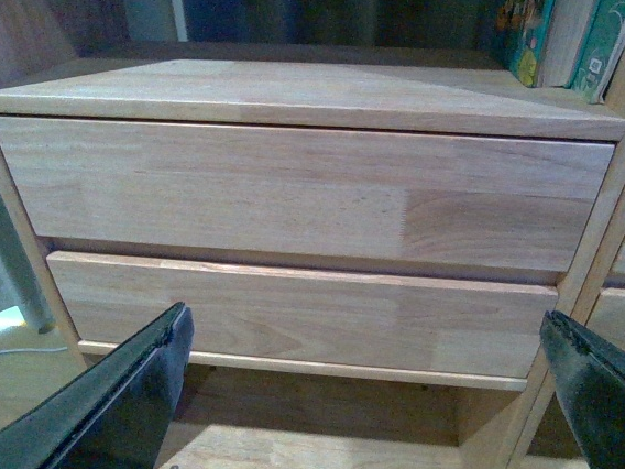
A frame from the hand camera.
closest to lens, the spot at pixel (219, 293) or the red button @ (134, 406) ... not visible
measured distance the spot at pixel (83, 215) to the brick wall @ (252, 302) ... no brick wall visible
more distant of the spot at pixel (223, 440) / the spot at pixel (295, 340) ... the spot at pixel (223, 440)
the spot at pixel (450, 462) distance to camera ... 751 mm
